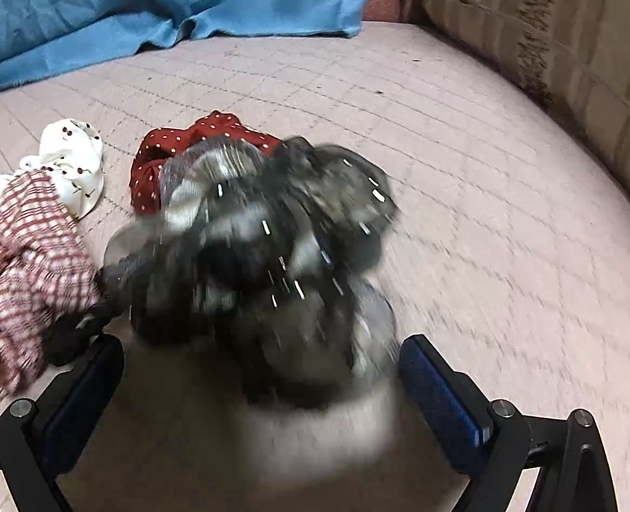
- At what distance from the camera does the point at column 151, row 96 appear? I need it in cm. Leave out the unit.
= 23.7
- In three-dimensional space, how far apart are the point at column 305, row 88 and the point at column 542, row 307? I need it in cm. Leave out the unit.
= 23.2
- Work out how far the point at column 303, row 294 is from the camera's viewpoint. I need it in cm. Leave out the unit.
= 8.5
- Range to the point at column 421, row 366? I need it in cm. Leave out the unit.
= 9.7
- Pick the farther one: the point at column 542, row 307 or the point at column 305, row 88.
= point at column 305, row 88
